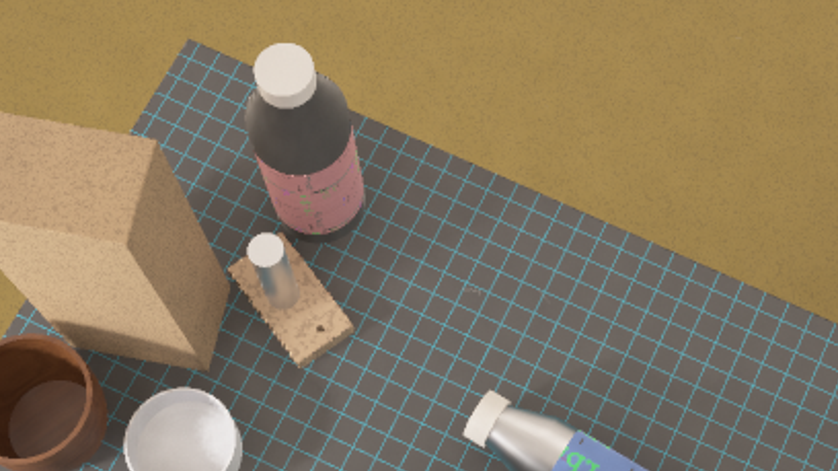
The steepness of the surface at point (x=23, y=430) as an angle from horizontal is 0°.
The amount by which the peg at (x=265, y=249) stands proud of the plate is 7.0 centimeters.
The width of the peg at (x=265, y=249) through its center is 2.0 centimeters.
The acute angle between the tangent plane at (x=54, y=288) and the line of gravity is 0°.
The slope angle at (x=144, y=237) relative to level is 90°.
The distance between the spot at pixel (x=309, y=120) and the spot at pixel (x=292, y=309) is 13.9 centimeters.
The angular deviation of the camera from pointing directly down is 23°.
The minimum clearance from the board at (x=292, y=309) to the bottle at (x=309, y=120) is 0.5 centimeters.
